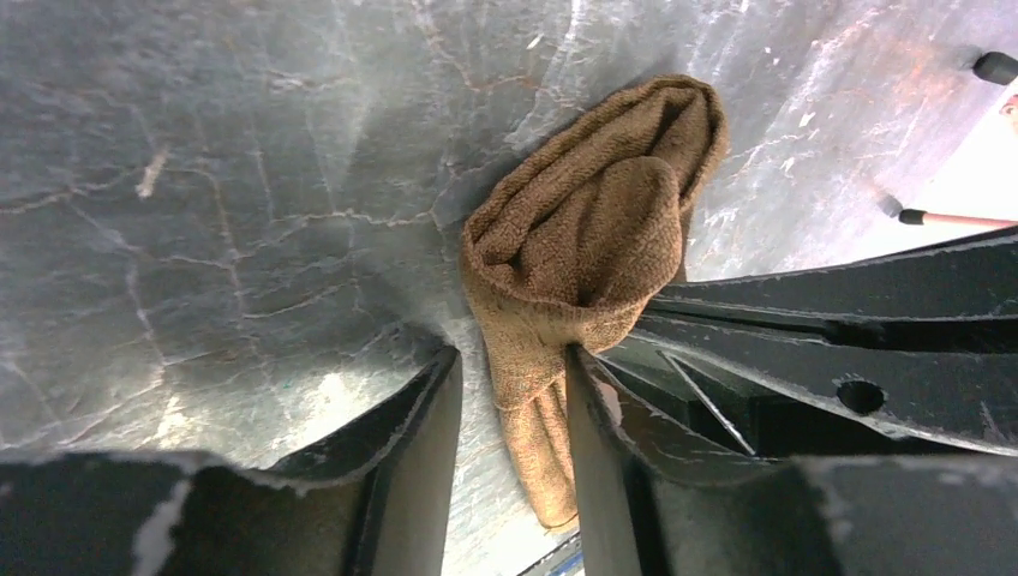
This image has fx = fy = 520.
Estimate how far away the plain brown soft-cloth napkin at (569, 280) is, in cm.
12.9
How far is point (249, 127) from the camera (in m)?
0.077
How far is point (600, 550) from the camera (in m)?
0.087
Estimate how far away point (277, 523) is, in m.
0.043
